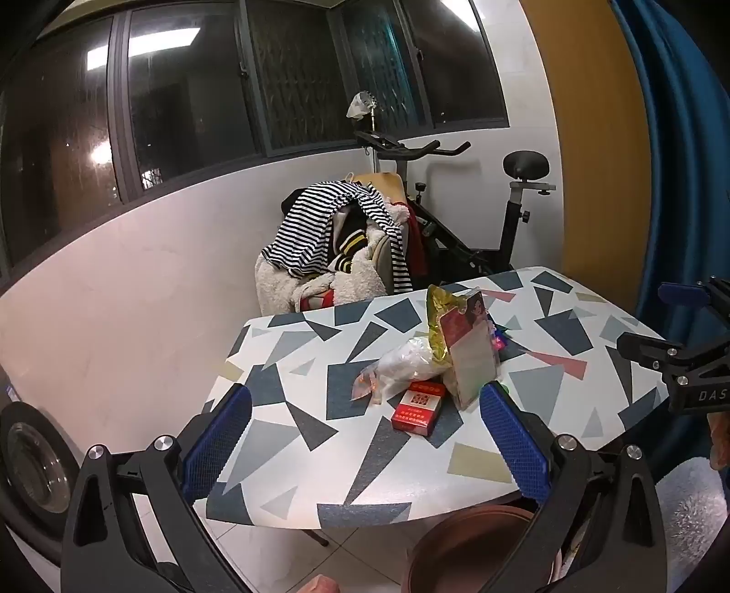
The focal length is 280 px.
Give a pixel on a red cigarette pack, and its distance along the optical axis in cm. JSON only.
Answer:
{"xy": [416, 410], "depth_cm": 38.2}

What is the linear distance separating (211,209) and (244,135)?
0.534m

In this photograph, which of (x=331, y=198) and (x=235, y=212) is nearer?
(x=331, y=198)

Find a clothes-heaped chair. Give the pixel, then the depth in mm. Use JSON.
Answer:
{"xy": [338, 246], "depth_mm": 1007}

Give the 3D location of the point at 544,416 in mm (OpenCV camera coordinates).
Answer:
(268, 168, 326)

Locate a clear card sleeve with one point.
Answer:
(470,351)

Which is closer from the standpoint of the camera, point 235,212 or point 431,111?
point 235,212

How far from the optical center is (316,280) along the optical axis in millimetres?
1050

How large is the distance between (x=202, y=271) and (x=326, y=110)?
1.368 m

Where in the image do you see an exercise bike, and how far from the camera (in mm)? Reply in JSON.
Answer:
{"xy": [509, 236], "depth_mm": 1071}

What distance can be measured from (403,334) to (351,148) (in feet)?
4.615

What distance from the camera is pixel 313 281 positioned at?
1.050 metres

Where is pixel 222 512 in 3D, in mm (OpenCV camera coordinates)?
(-203, 303, 282)

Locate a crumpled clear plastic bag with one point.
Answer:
(402,365)

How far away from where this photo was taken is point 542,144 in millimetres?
965

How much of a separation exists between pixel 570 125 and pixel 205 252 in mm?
1365

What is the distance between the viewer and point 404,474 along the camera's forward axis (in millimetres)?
314

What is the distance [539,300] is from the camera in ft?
1.949

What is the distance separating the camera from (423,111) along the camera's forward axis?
1386 millimetres

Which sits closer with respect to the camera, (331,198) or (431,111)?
(331,198)

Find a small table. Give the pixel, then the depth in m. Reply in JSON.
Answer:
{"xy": [570, 347], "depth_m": 0.427}

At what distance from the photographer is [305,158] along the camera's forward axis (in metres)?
1.302

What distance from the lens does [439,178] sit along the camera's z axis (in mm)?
1435
